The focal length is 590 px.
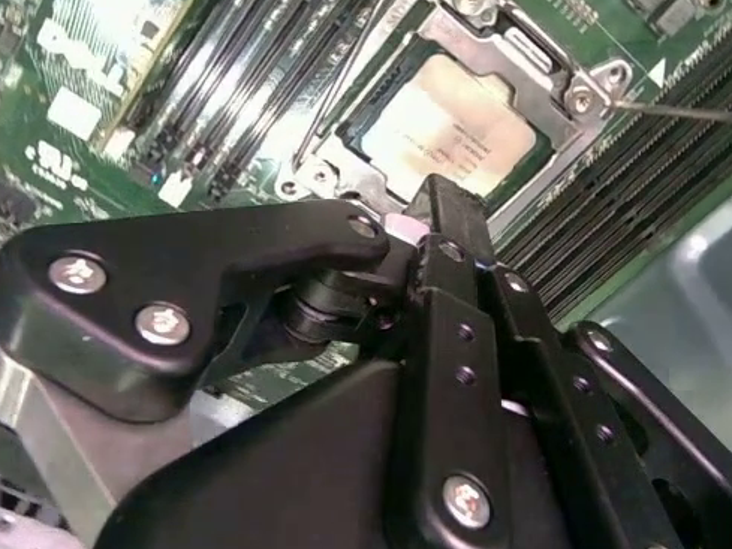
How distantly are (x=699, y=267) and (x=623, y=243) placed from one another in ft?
0.087

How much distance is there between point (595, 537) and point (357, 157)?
5.45 inches

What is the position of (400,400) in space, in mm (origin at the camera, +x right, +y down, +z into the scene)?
(5, 17, 80)

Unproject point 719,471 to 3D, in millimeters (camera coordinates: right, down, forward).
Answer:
(57, 32, 93)

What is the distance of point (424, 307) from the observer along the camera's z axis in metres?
0.095

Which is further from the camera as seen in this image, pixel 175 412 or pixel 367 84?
pixel 367 84

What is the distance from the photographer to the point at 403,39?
6.71 inches

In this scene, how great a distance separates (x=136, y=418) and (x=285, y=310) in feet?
0.139

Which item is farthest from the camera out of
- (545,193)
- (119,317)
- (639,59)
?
(545,193)

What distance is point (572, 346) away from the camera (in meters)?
0.116

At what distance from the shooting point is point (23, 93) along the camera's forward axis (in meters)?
0.186

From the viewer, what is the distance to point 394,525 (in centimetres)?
6.3

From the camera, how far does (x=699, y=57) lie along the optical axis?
17.0 centimetres

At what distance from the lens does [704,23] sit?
0.541ft

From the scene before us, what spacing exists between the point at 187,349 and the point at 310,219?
4.2cm

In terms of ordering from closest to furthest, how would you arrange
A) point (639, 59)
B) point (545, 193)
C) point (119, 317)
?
point (119, 317) < point (639, 59) < point (545, 193)

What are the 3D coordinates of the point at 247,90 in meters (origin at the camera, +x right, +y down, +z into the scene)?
(-0.036, -0.056, 0.180)

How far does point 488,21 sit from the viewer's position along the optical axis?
0.543 ft

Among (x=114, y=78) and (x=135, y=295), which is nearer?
(x=135, y=295)

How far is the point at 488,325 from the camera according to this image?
9.8cm

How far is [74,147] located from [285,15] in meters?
0.083

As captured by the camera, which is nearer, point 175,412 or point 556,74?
point 175,412

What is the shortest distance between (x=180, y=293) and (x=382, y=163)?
120mm
